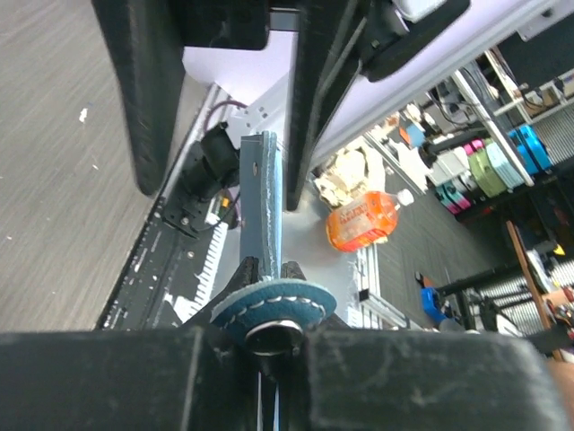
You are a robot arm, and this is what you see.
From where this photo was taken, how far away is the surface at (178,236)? 0.59 meters.
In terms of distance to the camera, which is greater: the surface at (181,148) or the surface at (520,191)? My answer is the surface at (520,191).
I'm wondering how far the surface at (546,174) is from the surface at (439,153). roughly 3.65 meters
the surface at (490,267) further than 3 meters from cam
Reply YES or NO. YES
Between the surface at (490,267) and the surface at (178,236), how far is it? Straight line: 5.39 meters.
